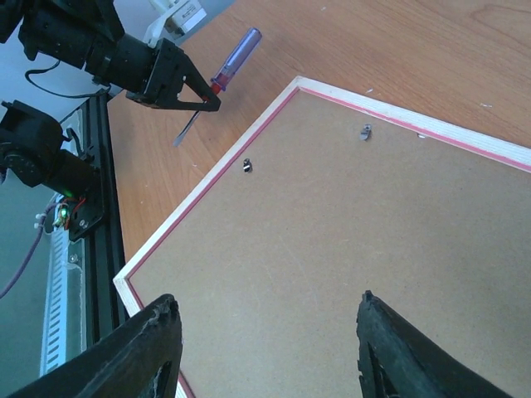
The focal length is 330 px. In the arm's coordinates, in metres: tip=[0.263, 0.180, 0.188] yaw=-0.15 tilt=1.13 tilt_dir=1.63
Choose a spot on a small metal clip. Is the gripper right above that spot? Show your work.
Small metal clip: at (366, 133)
Going straight down, the gripper lands at: (373, 372)
Gap right in the image ≈ 0.032 m (measured in the arm's xy plane; from this camera angle, the point appears left of the landing spot)
Gap up in the image ≈ 0.215 m
Image right, in the arm's axes = (cos(yaw), sin(yaw)) = (cos(-0.15), sin(-0.15)) = (0.989, -0.149)
Image up, in the arm's axes = (-sin(yaw), cos(yaw)) = (0.149, 0.989)
Move = gap right × image right + gap up × image up = 0.032 × (0.989, -0.149) + 0.215 × (0.149, 0.989) = (0.064, 0.208) m
New position = tip + move = (0.263, 0.180) + (0.064, 0.208) = (0.327, 0.388) m
Distance to move = √(0.064² + 0.208²) = 0.218 m
Lined up (within 0.02 m)? 0.218 ≥ 0.02, so no
